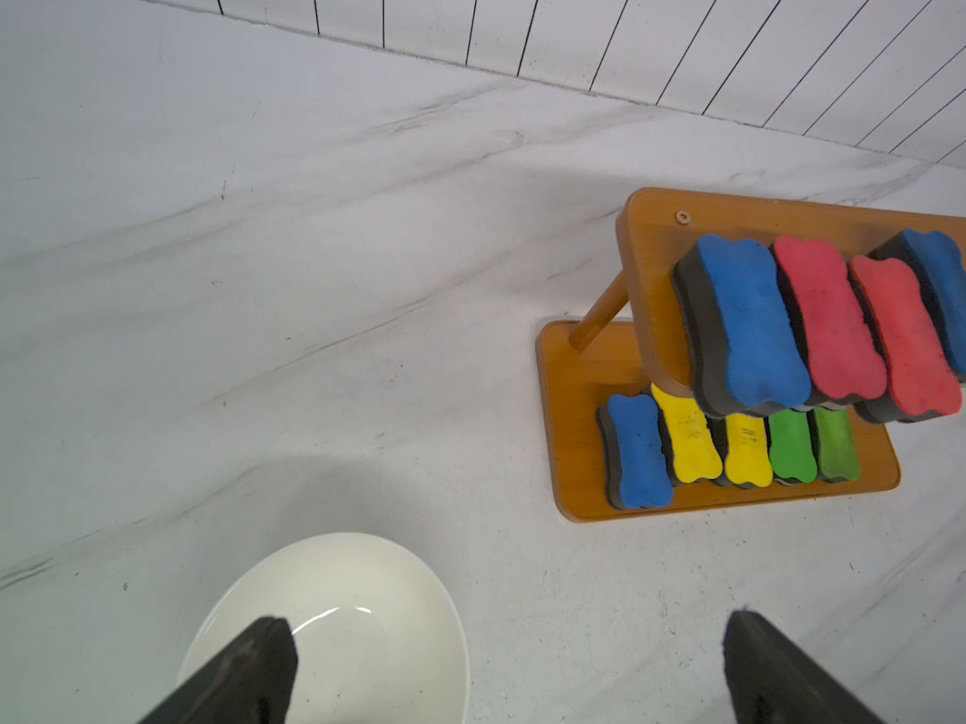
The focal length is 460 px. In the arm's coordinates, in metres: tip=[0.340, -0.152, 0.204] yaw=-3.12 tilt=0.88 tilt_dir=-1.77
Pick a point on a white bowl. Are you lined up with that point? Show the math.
White bowl: at (386, 654)
Where the gripper would land, going straight down: (421, 597)
Offset right in the picture ≈ -0.012 m
Offset up in the picture ≈ -0.030 m
Picture right, in the arm's axes = (cos(yaw), sin(yaw)) = (cos(-3.12), sin(-3.12)) = (-1.000, -0.022)
Picture up, in the arm's axes = (-sin(yaw), cos(yaw)) = (0.022, -1.000)
Move = offset right · picture right + offset up · picture up = -0.012 · (-1.000, -0.022) + (-0.030) · (0.022, -1.000) = (0.011, 0.030) m
New position = tip + move = (0.340, -0.152) + (0.011, 0.030) = (0.351, -0.122) m
Length of the move = √(0.011² + 0.030²) = 0.032 m
Lined up (within 0.02 m)? 0.032 ≥ 0.02, so no
